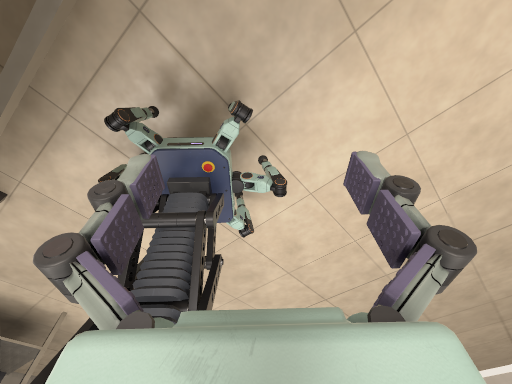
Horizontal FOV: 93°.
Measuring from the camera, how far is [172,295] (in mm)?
584

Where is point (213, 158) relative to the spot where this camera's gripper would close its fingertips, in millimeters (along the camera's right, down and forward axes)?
(-153, -108, 740)

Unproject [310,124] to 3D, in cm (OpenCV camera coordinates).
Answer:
(25.1, -31.1, 111.7)

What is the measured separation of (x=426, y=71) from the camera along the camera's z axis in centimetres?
98.9

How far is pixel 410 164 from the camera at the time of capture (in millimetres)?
1267

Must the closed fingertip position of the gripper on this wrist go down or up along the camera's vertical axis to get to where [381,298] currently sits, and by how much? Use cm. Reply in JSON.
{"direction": "down", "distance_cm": 4.5}

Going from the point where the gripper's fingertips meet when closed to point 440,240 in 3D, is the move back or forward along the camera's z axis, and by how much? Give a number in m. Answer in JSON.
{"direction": "back", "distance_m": 0.057}

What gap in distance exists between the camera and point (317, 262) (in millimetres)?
1778

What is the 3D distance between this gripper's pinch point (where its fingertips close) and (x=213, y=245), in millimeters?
735

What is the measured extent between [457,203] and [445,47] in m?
0.94

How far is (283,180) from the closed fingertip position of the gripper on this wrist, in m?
0.82

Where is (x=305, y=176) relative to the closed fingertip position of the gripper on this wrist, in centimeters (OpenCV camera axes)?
(26.6, -7.0, 115.8)

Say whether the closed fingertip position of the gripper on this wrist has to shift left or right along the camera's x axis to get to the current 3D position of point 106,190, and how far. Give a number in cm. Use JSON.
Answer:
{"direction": "left", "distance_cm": 6.3}

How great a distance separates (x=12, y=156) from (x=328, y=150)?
1547mm

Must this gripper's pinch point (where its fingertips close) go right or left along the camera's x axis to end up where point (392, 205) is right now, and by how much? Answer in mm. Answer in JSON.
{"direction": "right", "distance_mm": 56}

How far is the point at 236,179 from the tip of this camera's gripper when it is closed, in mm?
839

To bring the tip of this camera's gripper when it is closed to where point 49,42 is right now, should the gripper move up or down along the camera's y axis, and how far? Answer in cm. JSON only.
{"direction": "up", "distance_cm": 39.4}

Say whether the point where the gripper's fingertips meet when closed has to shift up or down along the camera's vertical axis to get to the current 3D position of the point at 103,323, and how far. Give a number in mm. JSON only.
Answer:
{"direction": "down", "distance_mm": 50}

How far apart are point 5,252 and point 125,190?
225.0cm

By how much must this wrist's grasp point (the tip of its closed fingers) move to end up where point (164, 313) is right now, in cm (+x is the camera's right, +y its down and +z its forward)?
(-20.5, 28.7, 40.7)
